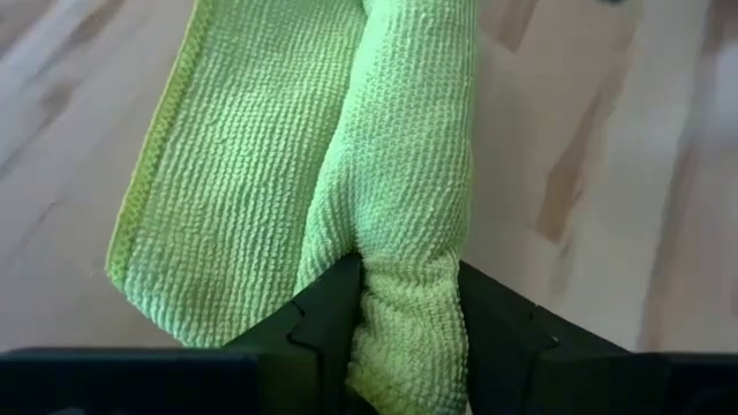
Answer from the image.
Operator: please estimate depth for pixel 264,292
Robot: 0.096m.
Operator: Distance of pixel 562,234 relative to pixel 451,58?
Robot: 0.057m.
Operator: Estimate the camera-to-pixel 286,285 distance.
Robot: 0.098m.
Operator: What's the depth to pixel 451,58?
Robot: 0.095m.
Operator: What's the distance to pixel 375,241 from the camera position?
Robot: 0.090m.
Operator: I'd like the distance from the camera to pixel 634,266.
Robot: 0.107m.
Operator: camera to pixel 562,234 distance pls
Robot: 0.104m.
